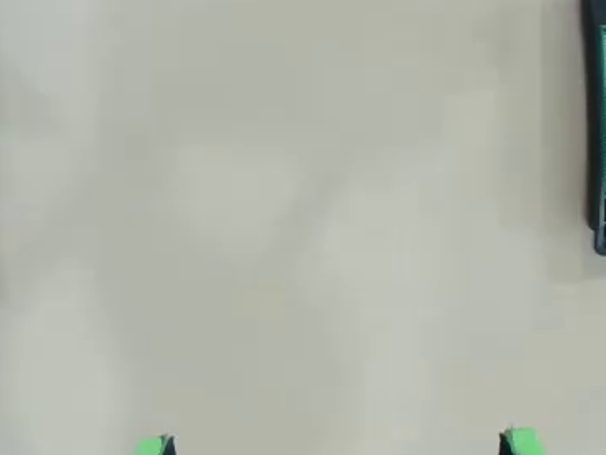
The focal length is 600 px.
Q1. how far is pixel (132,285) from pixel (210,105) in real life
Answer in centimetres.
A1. 11.9 centimetres.

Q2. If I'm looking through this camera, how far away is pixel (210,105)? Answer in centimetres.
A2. 34.4 centimetres.

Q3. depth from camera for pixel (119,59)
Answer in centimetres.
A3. 33.2 centimetres.

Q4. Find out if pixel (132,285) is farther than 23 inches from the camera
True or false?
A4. False.

